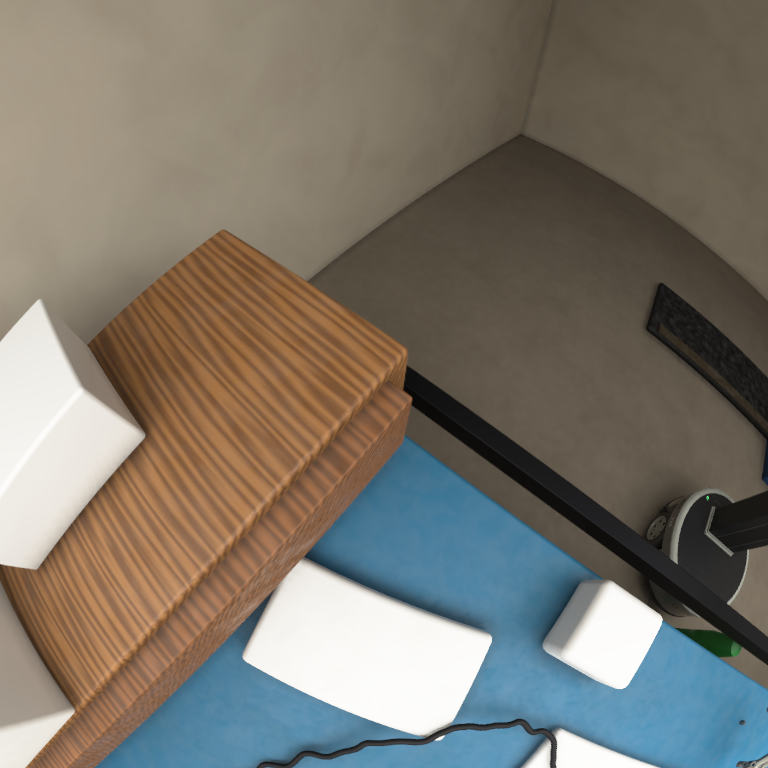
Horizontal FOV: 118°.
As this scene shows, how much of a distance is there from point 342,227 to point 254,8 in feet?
4.19

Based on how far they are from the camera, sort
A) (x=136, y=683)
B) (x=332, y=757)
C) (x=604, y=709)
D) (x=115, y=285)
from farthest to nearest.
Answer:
(x=115, y=285), (x=604, y=709), (x=332, y=757), (x=136, y=683)

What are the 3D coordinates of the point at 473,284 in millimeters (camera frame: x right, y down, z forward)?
(498, -554, 1995)

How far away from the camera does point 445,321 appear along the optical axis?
73.64 inches

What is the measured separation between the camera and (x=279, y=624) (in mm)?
573

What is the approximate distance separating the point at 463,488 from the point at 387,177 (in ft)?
6.05

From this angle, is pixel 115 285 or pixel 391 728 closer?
pixel 391 728

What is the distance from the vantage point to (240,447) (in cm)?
41.3

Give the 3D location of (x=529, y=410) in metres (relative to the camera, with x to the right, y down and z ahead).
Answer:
(0.678, 0.124, 1.653)

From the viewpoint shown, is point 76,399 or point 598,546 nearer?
point 76,399

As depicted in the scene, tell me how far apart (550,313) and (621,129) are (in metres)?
2.23

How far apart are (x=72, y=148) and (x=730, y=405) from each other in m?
3.35

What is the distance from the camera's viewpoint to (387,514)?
2.409 ft

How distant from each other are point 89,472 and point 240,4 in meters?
1.32

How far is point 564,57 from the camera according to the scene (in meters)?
2.10

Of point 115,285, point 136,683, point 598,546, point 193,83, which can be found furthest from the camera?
point 598,546

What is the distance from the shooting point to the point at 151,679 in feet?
0.95

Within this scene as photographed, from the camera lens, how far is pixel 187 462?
401mm

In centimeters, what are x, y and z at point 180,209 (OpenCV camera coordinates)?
(-71.0, -60.9, 107.4)

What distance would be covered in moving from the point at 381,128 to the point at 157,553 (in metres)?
1.98

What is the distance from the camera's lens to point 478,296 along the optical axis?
195.5 centimetres

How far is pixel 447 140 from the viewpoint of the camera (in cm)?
214.7

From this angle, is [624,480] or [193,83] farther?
[624,480]
